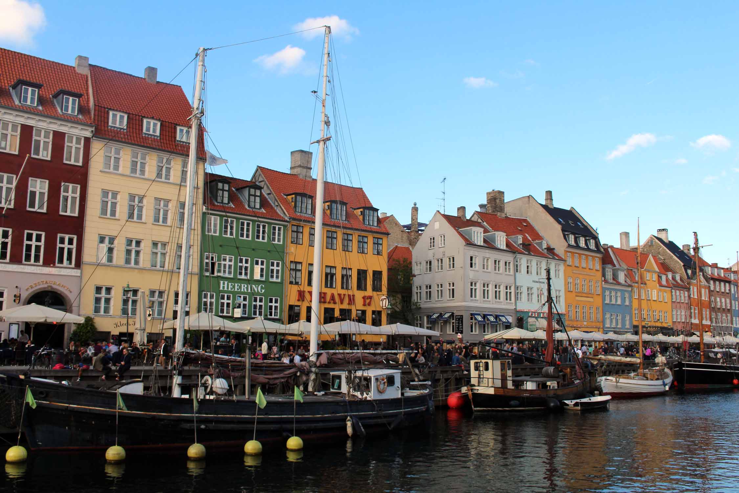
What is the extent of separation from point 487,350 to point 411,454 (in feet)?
88.9

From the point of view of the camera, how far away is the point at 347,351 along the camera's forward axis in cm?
2944

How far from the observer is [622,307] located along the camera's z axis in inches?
3083

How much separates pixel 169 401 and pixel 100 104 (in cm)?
2823

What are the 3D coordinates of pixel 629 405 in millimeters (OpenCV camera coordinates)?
(16077, 9801, 40375)

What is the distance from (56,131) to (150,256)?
31.0 feet

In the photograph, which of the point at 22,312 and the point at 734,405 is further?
the point at 734,405

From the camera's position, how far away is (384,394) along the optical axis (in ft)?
86.9

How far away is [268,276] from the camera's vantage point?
48.3 m

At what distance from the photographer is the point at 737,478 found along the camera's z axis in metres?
19.8

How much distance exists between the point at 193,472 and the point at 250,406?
11.0ft

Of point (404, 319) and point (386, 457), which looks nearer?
point (386, 457)

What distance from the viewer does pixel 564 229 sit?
71188 mm

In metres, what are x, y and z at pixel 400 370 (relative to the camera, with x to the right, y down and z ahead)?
(1.32, 5.34, 28.06)

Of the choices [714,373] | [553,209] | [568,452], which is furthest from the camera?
[553,209]

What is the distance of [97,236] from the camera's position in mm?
40594

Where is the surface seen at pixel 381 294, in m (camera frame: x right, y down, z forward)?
(0.97, 3.99, 54.56)

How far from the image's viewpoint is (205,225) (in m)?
45.0

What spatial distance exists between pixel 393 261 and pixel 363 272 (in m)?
9.89

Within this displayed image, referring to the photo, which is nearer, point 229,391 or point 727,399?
point 229,391

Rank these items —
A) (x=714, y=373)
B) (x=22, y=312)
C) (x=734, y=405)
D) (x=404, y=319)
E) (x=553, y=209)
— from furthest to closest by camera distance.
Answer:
1. (x=553, y=209)
2. (x=404, y=319)
3. (x=714, y=373)
4. (x=734, y=405)
5. (x=22, y=312)

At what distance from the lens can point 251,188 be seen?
49.2 metres

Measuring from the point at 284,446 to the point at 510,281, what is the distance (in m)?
44.0
